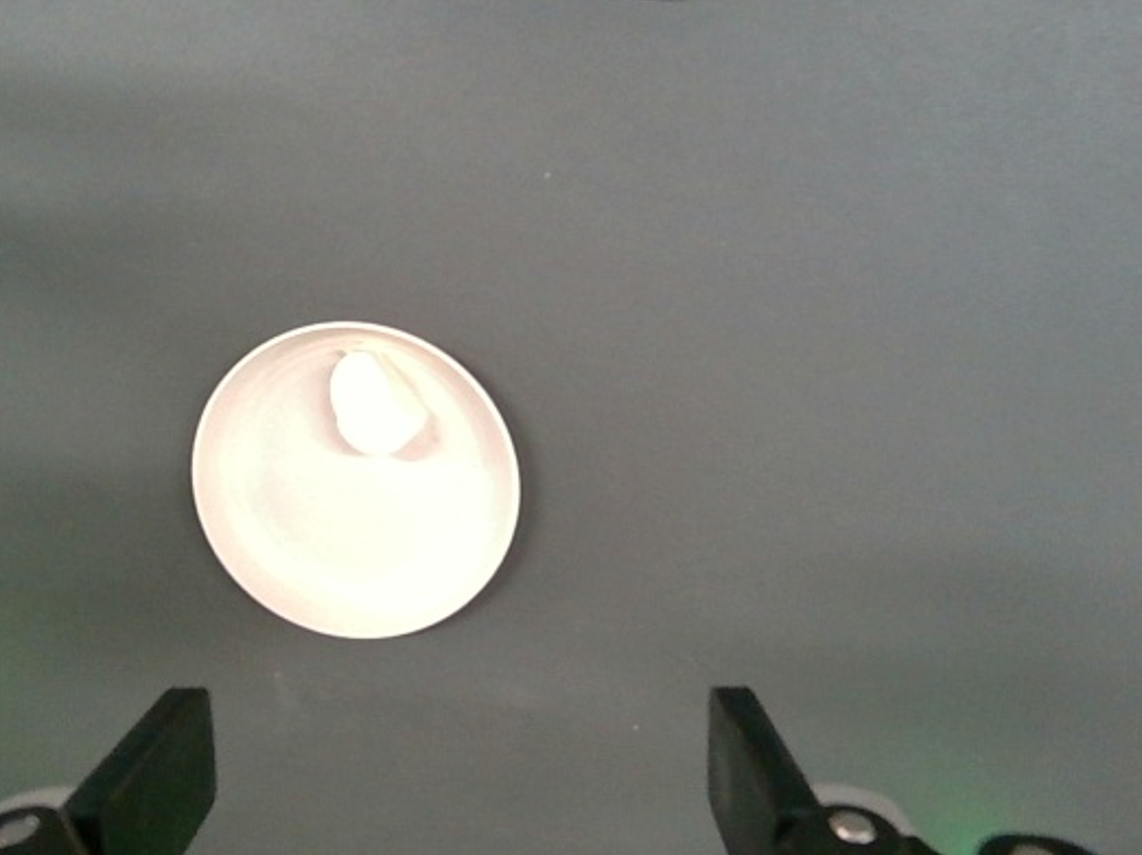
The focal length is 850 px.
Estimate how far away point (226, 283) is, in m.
0.507
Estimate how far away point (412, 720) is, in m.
0.567
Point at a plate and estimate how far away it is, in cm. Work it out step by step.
Pixel: (355, 545)
Endpoints: (193, 479), (517, 479)
Size in pixels = 517 - 193 = 324 px
Actual size ~ 19.4 cm
Distance from the camera = focal length * actual size / size in pixels = 850 * 19.4 / 324 = 50.9 cm
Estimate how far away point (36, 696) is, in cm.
57.6
